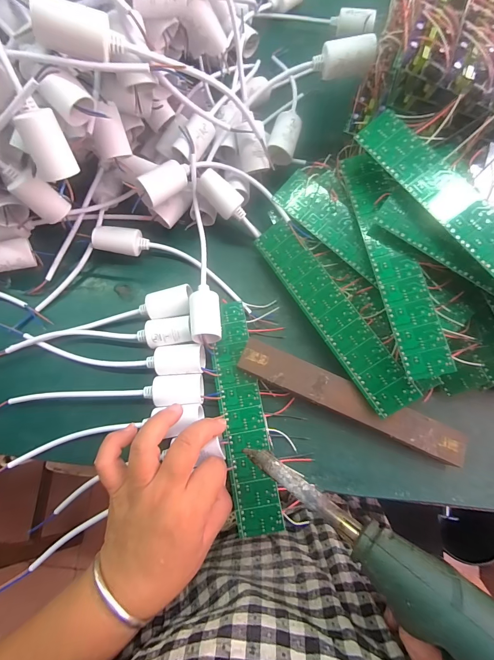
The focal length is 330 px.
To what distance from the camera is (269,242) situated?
0.323 metres

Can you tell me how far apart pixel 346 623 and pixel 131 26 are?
0.431 meters

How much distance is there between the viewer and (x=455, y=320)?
273 mm

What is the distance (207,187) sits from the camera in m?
0.304

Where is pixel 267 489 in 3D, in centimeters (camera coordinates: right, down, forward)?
(1.8, 13.6, 27.9)

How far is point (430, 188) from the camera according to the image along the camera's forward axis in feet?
0.825

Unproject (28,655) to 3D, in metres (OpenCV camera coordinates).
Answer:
(-0.139, 0.206, 0.207)

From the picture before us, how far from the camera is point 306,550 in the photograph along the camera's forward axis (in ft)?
1.000

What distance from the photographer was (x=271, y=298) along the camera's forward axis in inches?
13.24

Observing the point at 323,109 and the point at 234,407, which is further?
the point at 323,109

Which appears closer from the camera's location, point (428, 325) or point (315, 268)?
point (428, 325)

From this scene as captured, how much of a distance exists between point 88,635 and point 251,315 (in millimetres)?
264

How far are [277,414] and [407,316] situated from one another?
0.143 m

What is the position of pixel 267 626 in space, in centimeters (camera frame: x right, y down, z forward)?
(1.3, 18.7, 20.6)

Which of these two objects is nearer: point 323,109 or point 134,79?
point 134,79

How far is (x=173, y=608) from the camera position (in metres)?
0.265

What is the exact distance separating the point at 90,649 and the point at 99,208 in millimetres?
366

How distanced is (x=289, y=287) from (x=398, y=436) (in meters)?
0.164

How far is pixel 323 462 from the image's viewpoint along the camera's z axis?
296mm

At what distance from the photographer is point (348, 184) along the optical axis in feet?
0.961

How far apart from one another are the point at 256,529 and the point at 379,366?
0.172 meters

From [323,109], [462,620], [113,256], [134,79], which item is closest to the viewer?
[462,620]

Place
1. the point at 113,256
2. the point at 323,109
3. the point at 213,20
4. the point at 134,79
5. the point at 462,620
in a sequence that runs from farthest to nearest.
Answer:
the point at 323,109 > the point at 113,256 > the point at 213,20 > the point at 134,79 > the point at 462,620
